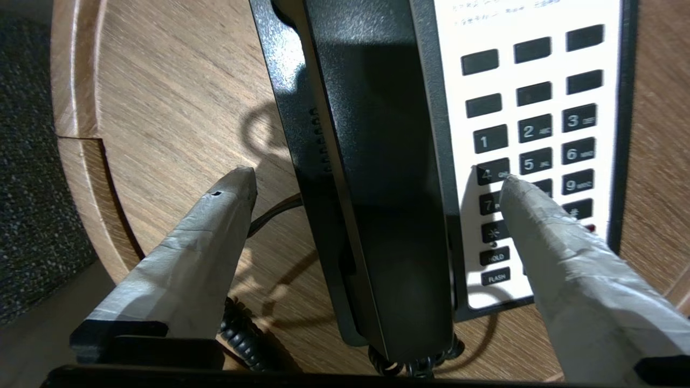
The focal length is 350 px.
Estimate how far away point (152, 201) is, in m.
0.193
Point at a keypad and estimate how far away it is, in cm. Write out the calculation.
Pixel: (492, 136)
Opposite edges: (474, 143), (507, 135)
Span in the image = √((507 - 474)² + (143 - 135)²) = 34 px
Physical span ≈ 1.5 cm
Distance = focal length · physical span / span in the image = 350 · 1.5 / 34 = 15.4 cm
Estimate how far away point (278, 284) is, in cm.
20.9
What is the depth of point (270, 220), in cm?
19.4
